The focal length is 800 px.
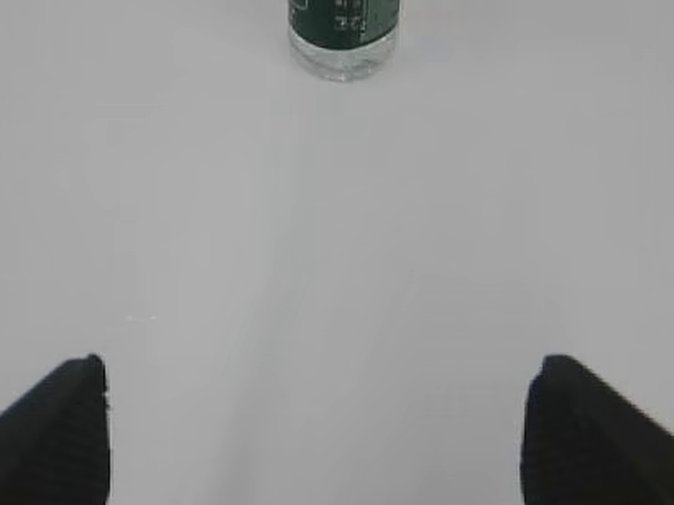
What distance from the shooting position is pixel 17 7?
44.5 cm

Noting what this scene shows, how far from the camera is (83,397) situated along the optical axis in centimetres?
11.3

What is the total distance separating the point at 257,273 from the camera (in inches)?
14.70

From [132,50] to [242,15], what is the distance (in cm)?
6.4

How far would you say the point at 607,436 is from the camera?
9.9 centimetres

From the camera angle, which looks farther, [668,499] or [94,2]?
[94,2]

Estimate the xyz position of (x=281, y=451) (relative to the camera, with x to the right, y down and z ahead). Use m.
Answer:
(-0.023, 0.081, 0.335)

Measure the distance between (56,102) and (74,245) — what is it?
8.7cm

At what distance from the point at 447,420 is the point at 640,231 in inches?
5.32

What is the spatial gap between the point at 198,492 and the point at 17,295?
0.405 ft

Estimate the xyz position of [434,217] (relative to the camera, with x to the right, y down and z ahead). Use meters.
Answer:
(0.047, -0.017, 0.390)

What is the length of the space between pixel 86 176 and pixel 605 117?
0.875 ft

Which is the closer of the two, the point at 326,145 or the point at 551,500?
the point at 551,500

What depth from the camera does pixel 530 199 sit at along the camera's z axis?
1.300 feet

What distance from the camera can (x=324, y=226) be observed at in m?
0.386

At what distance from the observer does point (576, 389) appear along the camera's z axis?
11.0 centimetres

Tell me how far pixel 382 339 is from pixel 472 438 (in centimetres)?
5.6

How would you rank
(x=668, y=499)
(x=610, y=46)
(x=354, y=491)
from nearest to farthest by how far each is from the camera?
(x=668, y=499)
(x=354, y=491)
(x=610, y=46)

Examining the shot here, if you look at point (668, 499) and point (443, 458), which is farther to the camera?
point (443, 458)

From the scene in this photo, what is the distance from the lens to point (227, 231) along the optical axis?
1.259ft

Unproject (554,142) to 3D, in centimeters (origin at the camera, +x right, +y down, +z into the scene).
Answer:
(11.1, -5.6, 41.3)

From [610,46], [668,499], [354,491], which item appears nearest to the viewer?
[668,499]

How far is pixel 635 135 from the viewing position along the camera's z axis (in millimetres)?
416
